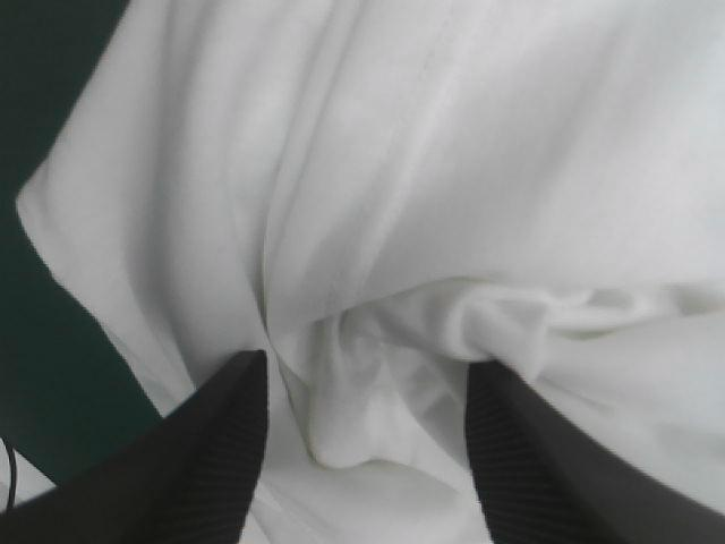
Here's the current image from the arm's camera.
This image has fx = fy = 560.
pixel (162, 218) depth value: 12.2 cm
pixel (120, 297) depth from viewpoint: 14.1 cm
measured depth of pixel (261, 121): 11.3 cm
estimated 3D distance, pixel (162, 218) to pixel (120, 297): 3.1 cm
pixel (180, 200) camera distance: 11.8 cm
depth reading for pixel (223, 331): 13.0 cm
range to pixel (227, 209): 11.9 cm
